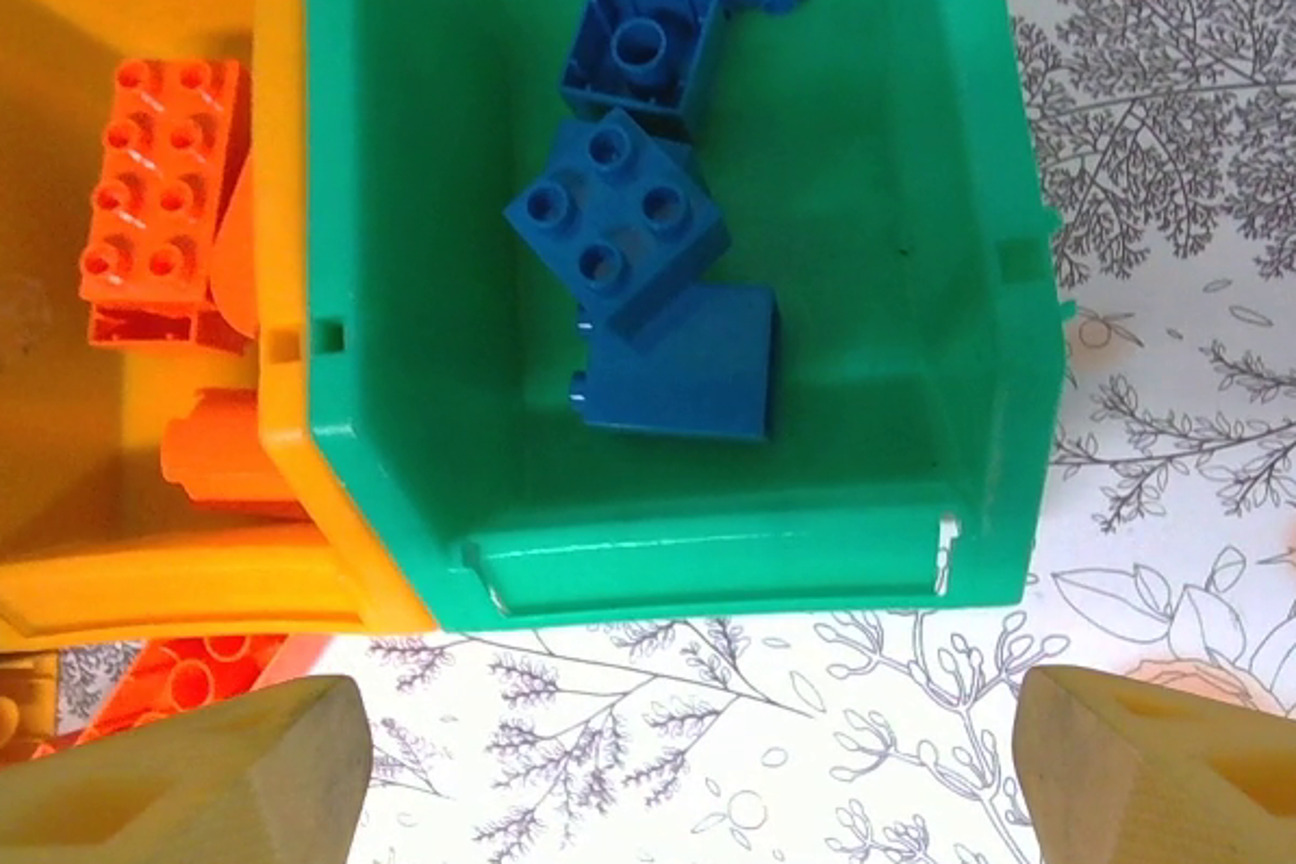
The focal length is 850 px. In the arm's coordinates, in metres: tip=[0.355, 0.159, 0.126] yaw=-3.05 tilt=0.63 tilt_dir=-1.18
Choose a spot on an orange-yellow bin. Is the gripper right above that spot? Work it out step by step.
Orange-yellow bin: at (98, 550)
Going straight down, the gripper lands at: (770, 626)
Gap right in the picture ≈ -0.153 m
Gap up in the picture ≈ 0.017 m
Picture right, in the arm's axes = (cos(yaw), sin(yaw)) = (cos(-3.05), sin(-3.05)) = (-0.996, -0.091)
Picture up, in the arm's axes = (-sin(yaw), cos(yaw)) = (0.091, -0.996)
Move = gap right · picture right + gap up · picture up = -0.153 · (-0.996, -0.091) + 0.017 · (0.091, -0.996) = (0.154, -0.003) m
Goal = tip + move = (0.355, 0.159) + (0.154, -0.003) = (0.509, 0.156) m
Distance to move = √(0.154² + (-0.003)²) = 0.154 m
Lined up (within 0.02 m)? 0.154 ≥ 0.02, so no
